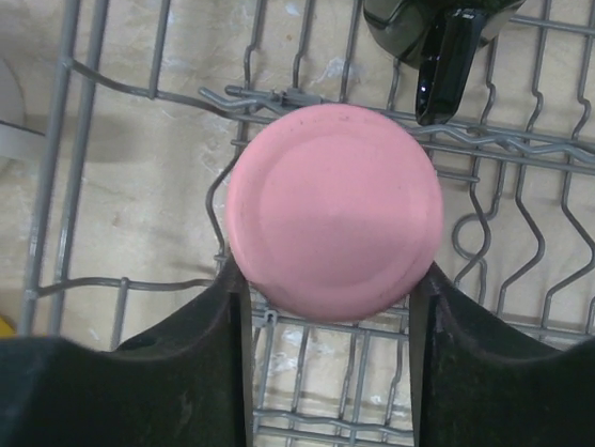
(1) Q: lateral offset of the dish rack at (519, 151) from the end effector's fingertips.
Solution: right 11.2 cm
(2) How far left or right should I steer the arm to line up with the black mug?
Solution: right 4.1 cm
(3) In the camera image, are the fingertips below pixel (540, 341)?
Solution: no
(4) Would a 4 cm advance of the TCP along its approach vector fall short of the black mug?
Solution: yes
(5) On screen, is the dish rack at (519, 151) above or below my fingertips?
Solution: above
